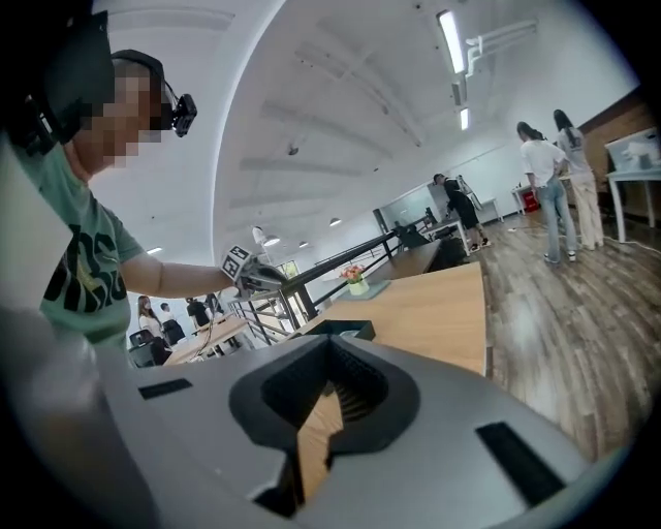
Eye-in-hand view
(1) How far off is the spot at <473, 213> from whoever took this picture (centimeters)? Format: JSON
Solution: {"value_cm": 241.7}
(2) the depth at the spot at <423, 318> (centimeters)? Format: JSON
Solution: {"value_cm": 44.4}
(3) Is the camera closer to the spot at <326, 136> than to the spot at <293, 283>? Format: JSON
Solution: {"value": false}
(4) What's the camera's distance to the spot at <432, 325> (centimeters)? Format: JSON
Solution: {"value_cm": 39.2}
